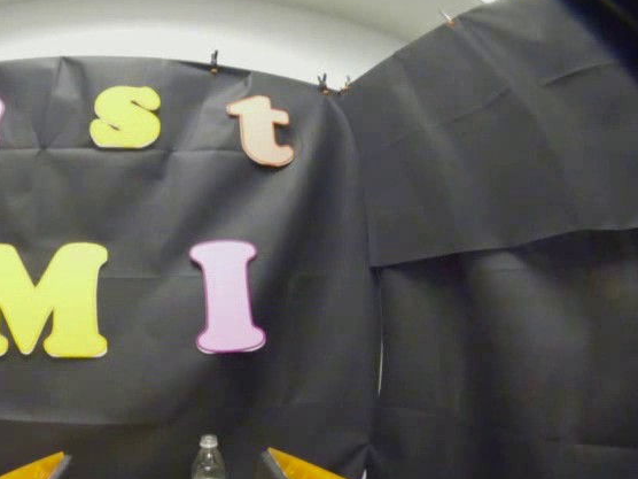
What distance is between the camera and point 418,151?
973mm

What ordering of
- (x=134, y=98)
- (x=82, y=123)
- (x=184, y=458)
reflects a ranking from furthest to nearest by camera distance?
(x=134, y=98) → (x=82, y=123) → (x=184, y=458)

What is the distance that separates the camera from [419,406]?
83.9 centimetres

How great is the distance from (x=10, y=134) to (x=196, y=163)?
0.514m

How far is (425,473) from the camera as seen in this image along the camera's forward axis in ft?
2.421

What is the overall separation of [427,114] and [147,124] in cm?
77.1

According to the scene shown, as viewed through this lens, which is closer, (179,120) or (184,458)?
(184,458)

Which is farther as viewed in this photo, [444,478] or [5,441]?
[444,478]

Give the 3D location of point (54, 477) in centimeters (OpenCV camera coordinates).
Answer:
(-8.4, 9.3, 7.7)

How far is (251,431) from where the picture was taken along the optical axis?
79.7 cm

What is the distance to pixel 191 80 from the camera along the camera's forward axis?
1.026 m

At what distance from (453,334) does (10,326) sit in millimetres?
1030

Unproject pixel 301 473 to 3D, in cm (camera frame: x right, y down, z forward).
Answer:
(0.2, 9.5, 11.2)

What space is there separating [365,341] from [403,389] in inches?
7.46

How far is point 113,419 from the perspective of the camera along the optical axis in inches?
24.54

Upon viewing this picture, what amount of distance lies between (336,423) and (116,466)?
59.9 centimetres

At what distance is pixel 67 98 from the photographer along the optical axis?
2.600 ft

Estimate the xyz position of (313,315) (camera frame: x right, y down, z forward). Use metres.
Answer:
(-0.010, 0.222, 0.963)

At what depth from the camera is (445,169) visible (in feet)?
2.919

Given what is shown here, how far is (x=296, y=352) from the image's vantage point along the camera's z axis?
0.919 metres

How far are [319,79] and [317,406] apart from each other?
4.095 ft

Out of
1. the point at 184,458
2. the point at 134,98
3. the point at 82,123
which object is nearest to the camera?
the point at 184,458

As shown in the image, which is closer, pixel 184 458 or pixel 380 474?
pixel 184 458
